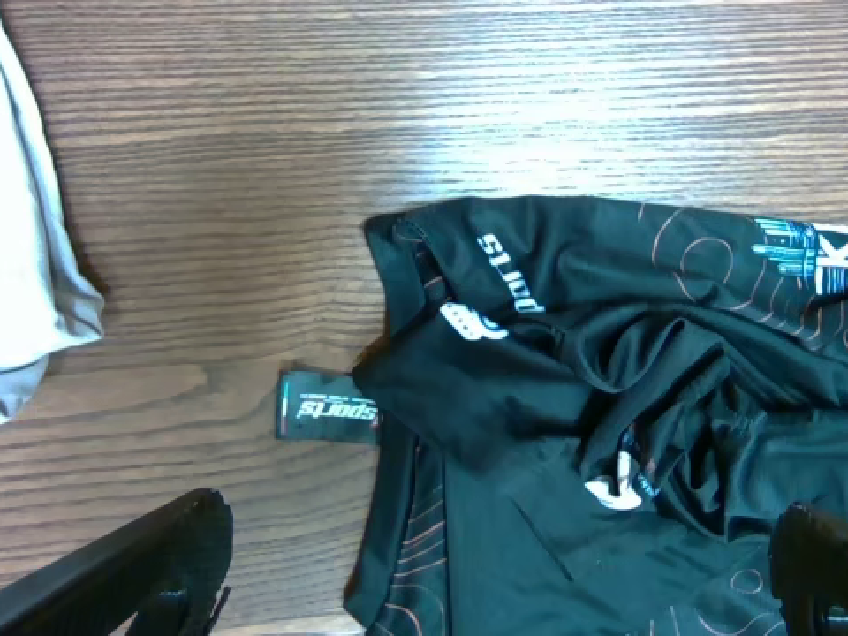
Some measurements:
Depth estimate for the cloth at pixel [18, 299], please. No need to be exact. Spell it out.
Seven inches

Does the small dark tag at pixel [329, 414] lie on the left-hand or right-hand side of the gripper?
Left

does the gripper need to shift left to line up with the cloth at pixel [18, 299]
Yes

